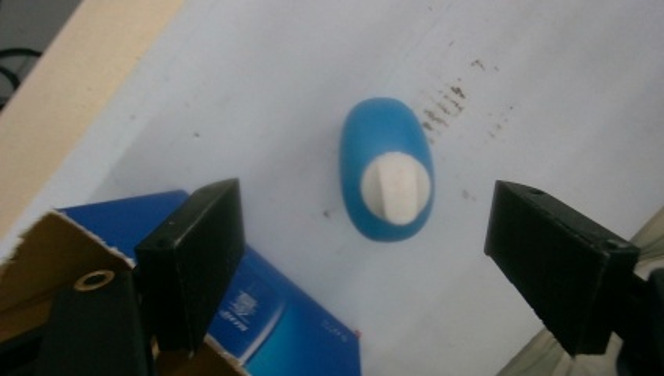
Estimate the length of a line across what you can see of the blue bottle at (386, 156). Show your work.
True size ≈ 7.9 cm
Edges: (386, 99), (386, 240)
Apparent size = 240 - 99 = 141 px
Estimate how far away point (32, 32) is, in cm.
111.3
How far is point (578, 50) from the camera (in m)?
0.33
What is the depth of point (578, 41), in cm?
33.0
